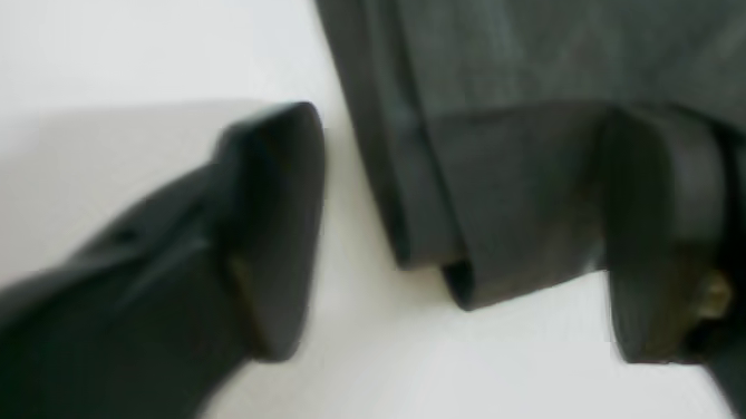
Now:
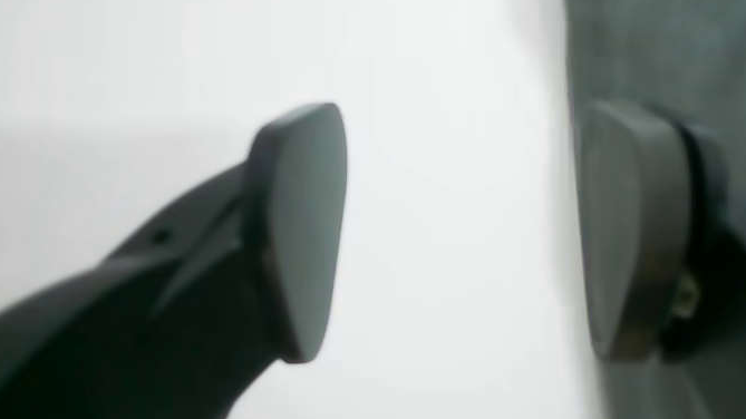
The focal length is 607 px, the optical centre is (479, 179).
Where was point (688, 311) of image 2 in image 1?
on the gripper
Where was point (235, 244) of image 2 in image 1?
on the gripper
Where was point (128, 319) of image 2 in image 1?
on the gripper
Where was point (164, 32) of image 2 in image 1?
out of view
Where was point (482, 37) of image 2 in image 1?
out of view
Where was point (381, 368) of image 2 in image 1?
out of view
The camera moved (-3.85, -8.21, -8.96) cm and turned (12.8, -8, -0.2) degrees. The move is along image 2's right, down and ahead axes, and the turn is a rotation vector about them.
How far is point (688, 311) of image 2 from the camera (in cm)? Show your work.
In image 1: it moves with the camera, so can't triangulate
Depth ≈ 8.5 cm
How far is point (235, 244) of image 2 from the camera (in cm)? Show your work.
In image 1: it moves with the camera, so can't triangulate
Depth ≈ 8.0 cm
